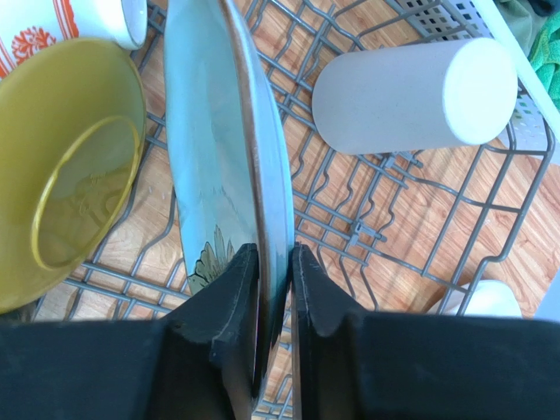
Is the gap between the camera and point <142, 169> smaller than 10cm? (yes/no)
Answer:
no
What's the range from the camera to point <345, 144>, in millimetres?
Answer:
313
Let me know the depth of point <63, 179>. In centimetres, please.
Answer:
16.5
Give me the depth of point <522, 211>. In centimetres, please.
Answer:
33.3
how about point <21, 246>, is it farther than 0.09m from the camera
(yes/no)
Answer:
yes
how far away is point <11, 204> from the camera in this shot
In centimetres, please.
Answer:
14.5
